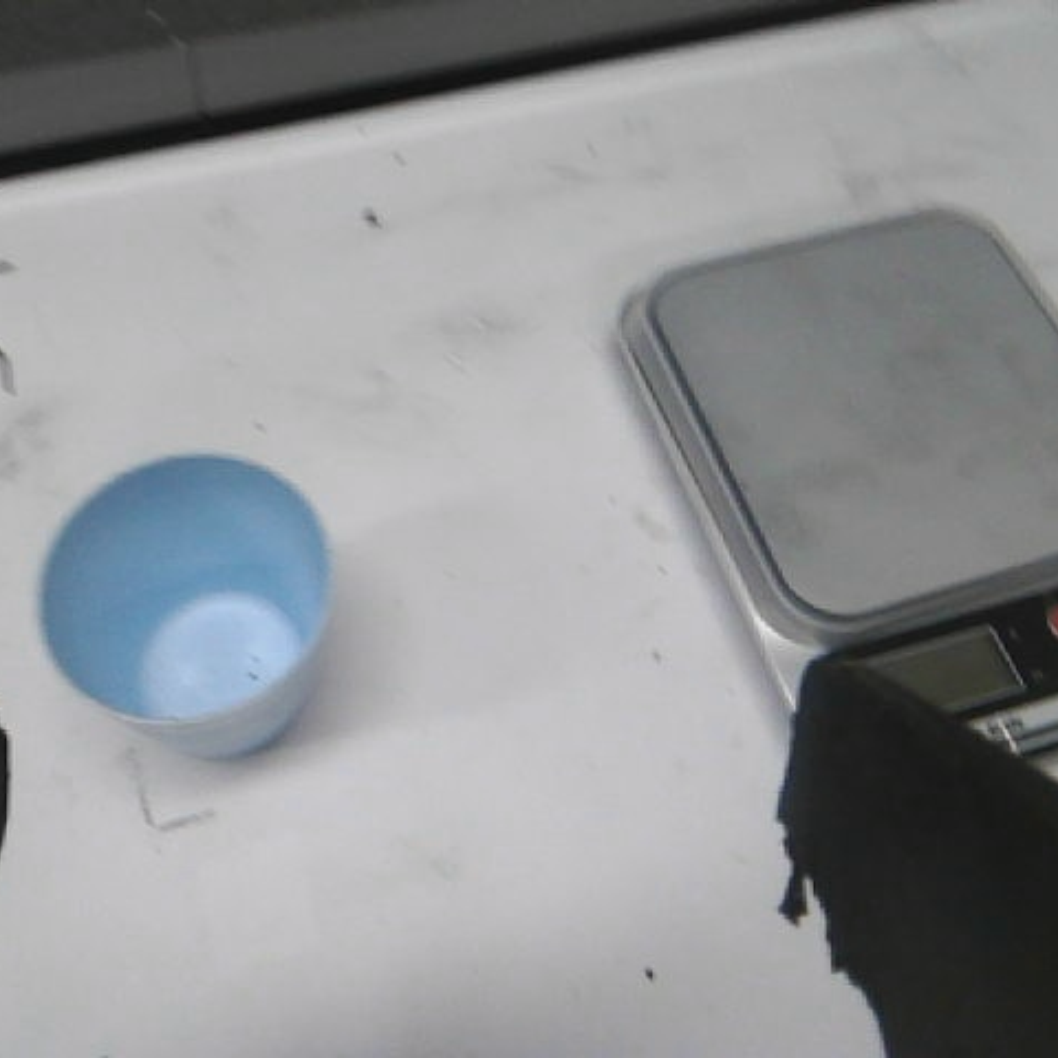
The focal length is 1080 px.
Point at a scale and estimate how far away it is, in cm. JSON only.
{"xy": [893, 422], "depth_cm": 35.9}
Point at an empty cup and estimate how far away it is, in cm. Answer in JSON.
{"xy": [190, 602], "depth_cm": 35.7}
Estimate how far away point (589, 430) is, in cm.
39.7
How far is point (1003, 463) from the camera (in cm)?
35.3
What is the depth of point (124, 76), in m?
0.42
